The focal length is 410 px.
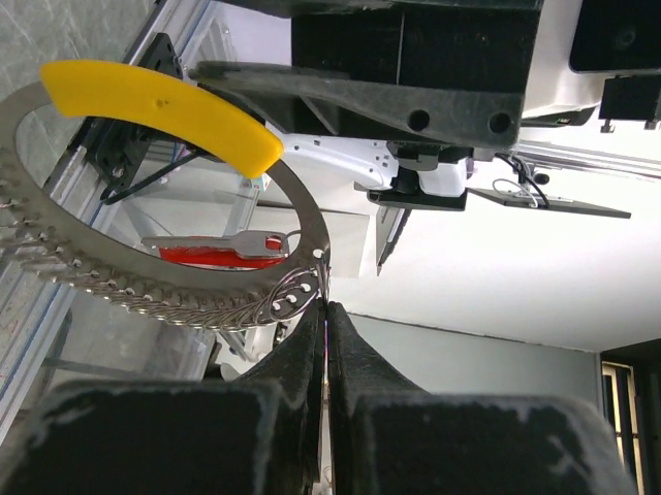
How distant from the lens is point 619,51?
150 mm

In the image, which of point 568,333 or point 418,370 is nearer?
point 568,333

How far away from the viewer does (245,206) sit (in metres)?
0.962

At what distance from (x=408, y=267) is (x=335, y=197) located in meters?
0.595

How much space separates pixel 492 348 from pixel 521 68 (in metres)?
2.793

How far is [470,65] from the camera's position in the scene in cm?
15.4

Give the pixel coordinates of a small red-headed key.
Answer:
(213,252)

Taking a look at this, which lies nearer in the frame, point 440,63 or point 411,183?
point 440,63

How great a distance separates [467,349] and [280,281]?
276.2 cm

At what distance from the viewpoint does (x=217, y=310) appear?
14.2 cm

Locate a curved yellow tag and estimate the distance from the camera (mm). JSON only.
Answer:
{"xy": [155, 102], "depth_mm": 132}

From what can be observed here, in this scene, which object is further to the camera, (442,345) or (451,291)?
(442,345)

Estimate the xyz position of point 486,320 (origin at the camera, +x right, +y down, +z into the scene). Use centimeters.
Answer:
(88.7, 39.5, 227.8)

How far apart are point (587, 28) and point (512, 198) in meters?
0.646

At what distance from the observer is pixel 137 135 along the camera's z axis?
1.488 feet

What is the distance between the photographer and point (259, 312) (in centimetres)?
14.3

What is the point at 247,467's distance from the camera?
0.029 m

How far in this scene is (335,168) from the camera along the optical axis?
0.500 meters

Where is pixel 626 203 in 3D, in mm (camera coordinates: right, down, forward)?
(797, -126, 1075)
